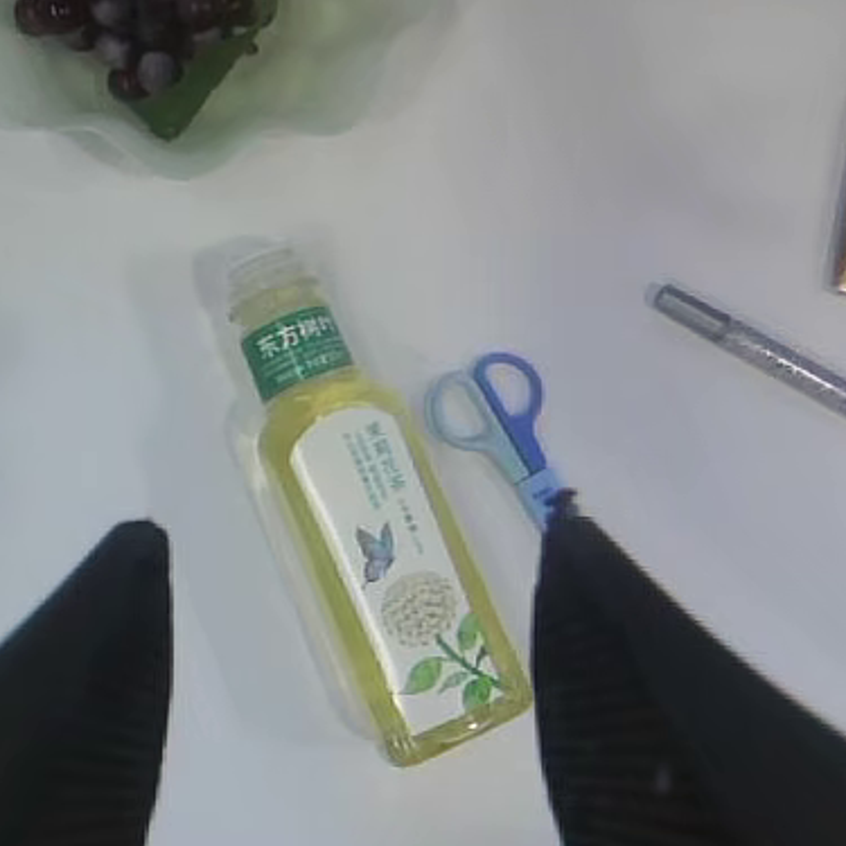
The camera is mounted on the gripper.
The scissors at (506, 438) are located 37 centimetres from the end effector's fingertips.
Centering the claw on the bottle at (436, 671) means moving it 3 centimetres right and 20 centimetres down.
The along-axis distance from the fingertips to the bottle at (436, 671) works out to 23 centimetres.
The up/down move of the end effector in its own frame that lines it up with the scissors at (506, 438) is 16 centimetres down.
